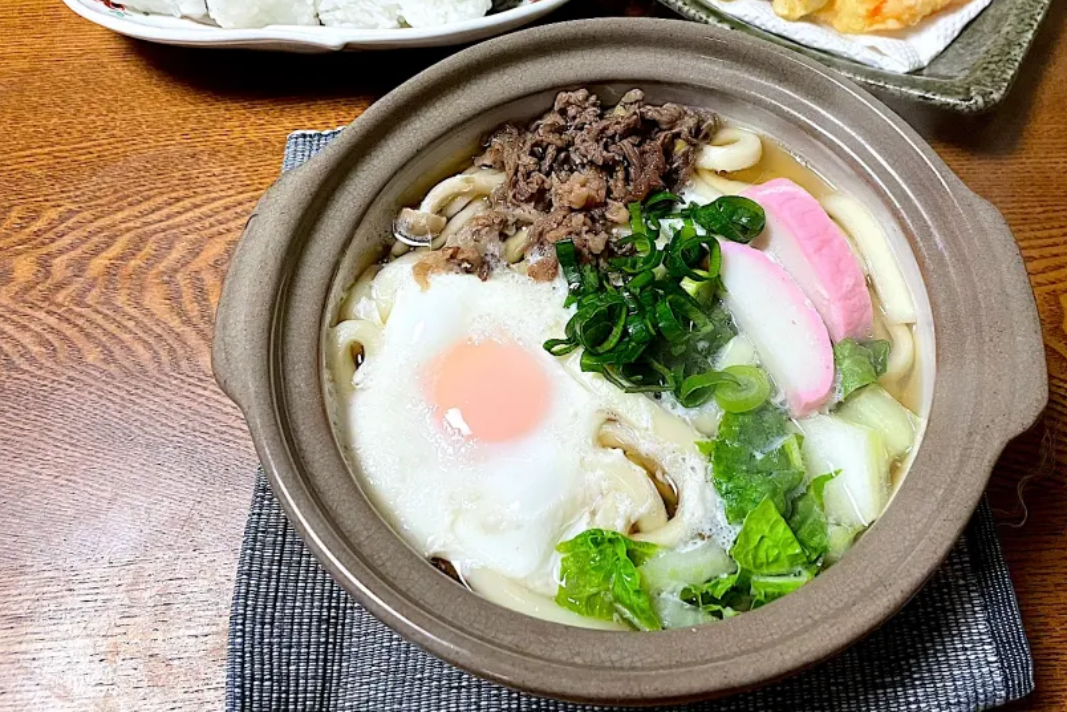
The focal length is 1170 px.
Any idea how wide the egg white is (inches)? Format: JSON
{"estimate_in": 4.5}
I want to know how far the sliced beef is from the camera. Measure in inches. Format: JSON
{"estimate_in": 15.4}
Can you tell how far the egg white is from the camera (inches)? Format: JSON
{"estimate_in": 14.2}
Give me the longest visible dimension of the sliced beef. Measure in inches. Format: JSON
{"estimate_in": 4.4}
Judging from the image, how far is the sliced beef seen at <576, 178> from the egg white seen at <520, 470> (inches)? Format: JSON
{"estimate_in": 3.8}
